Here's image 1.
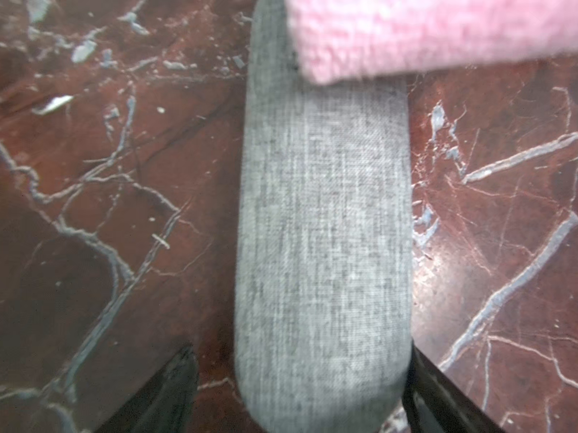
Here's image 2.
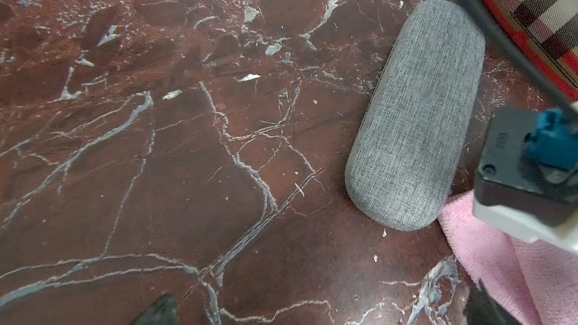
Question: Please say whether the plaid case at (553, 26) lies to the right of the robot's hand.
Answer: Yes.

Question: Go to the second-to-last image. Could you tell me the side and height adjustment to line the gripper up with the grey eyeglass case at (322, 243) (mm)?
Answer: Right by 8 millimetres, up by 46 millimetres.

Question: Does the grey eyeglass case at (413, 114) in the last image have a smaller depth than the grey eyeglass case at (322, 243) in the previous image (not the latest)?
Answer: No.

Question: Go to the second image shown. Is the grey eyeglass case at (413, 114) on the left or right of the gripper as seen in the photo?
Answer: Right.

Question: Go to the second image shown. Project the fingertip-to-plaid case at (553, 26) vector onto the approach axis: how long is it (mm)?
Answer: About 179 millimetres.

